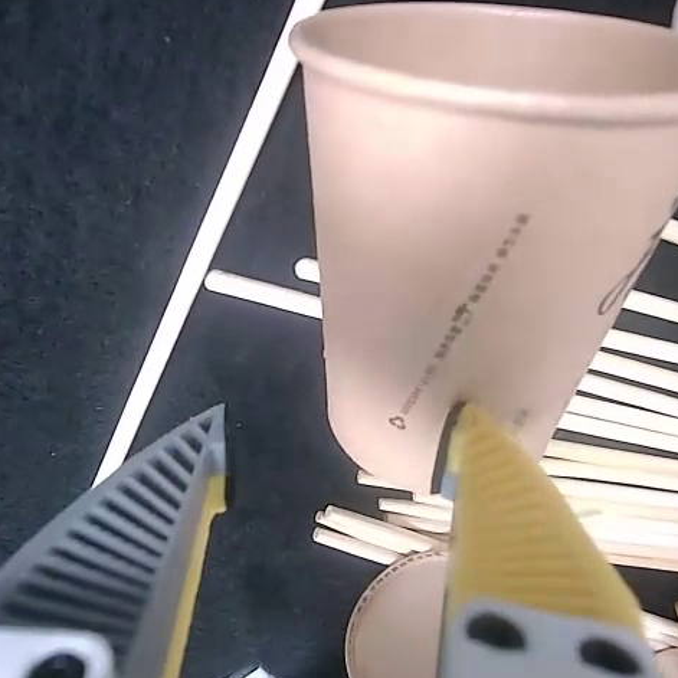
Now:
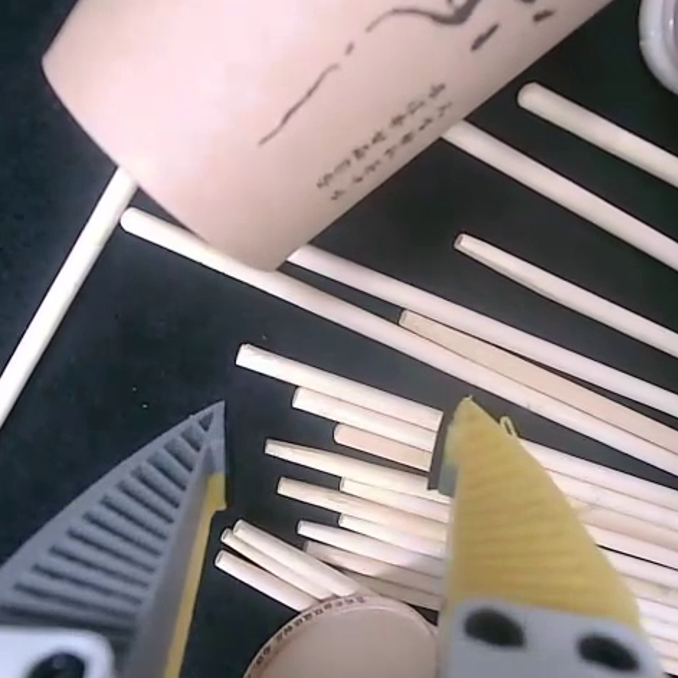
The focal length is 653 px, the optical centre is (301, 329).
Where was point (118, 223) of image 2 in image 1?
[202, 284]
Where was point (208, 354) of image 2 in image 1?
[289, 383]
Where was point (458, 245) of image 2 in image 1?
hidden
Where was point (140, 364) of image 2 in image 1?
[232, 397]
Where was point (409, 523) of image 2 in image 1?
hidden
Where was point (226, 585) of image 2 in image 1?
[325, 553]
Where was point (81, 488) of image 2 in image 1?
hidden
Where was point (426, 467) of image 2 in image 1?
hidden
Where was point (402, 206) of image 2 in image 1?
hidden
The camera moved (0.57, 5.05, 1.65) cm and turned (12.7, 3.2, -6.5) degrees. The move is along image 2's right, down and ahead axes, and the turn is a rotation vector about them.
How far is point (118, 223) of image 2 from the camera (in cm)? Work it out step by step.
Same point in image 1: (202, 284)
Lens distortion: small
With the camera's turn undone = (202, 284) rotated by (-12.7, -3.2, 6.5) degrees = (161, 416)
Shift in y = 416 - 223 = 193 px
Pixels from centre = 416 - 329 = 87 px
Depth = (focal length · move down - pixels from centre · move ahead) / shift = (653 · 5.05 - 87 · 1.65) / 193 = (3297.65 - 143.55) / 193 = 3154.1 / 193 = 16.3 cm
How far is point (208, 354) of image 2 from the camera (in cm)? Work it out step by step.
Same point in image 1: (289, 383)
Lens distortion: small
With the camera's turn undone = (289, 383) rotated by (-12.7, -3.2, 6.5) degrees = (236, 530)
Shift in y = 530 - 354 = 176 px
Pixels from centre = 530 - 329 = 201 px
Depth = (focal length · move down - pixels from centre · move ahead) / shift = (653 · 5.05 - 201 · 1.65) / 176 = (3297.65 - 331.65) / 176 = 2966 / 176 = 16.9 cm
